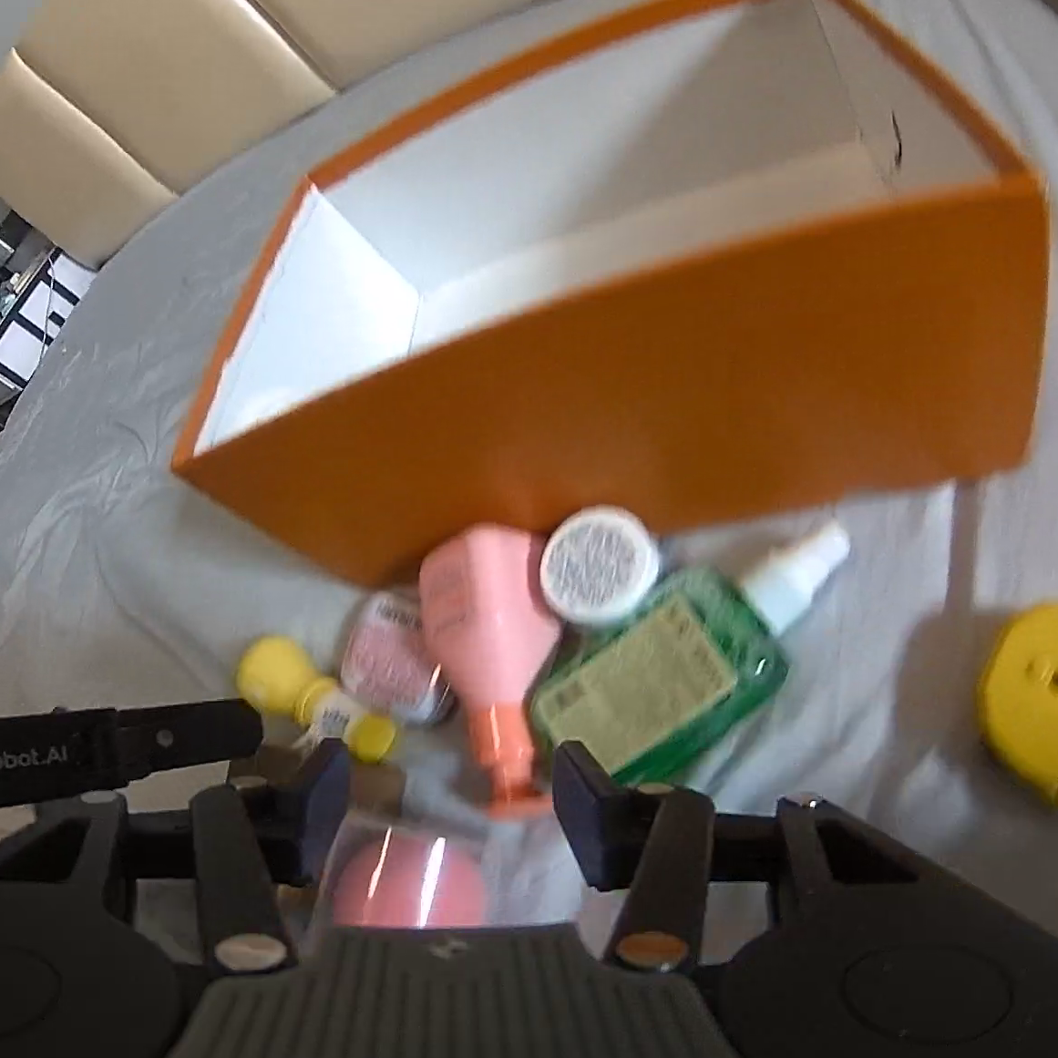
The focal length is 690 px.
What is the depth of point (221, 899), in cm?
6.4
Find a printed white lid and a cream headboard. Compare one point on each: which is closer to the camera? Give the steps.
Printed white lid: at (603, 559), depth ≈ 22.6 cm
Cream headboard: at (133, 83), depth ≈ 82.4 cm
Comparison: 22.6 < 82.4
Answer: printed white lid
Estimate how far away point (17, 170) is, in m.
1.041
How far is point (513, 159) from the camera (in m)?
0.307
